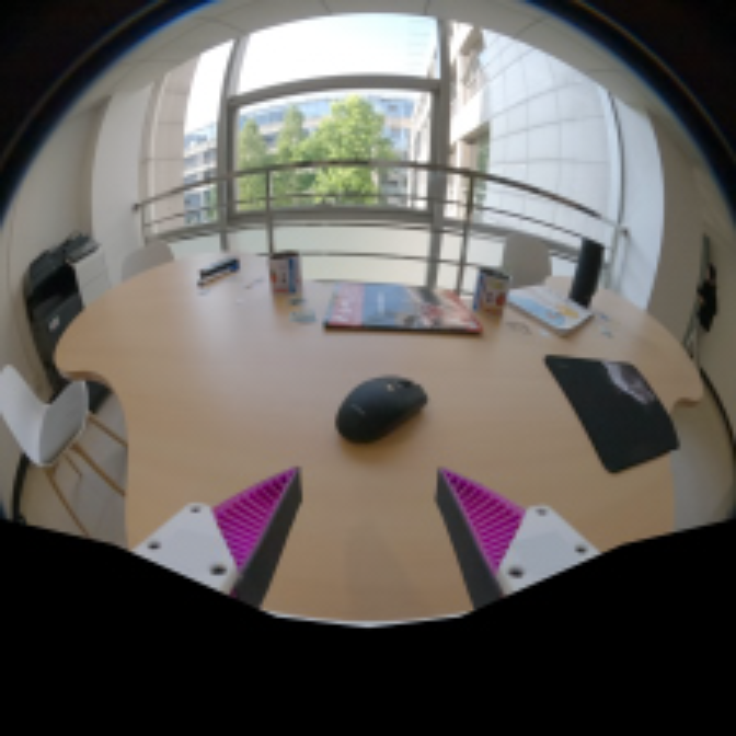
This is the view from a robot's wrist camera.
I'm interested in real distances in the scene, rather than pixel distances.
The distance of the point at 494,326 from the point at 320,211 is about 163 cm.
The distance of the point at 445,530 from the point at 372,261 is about 185 cm.
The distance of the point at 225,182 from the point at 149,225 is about 92 cm.
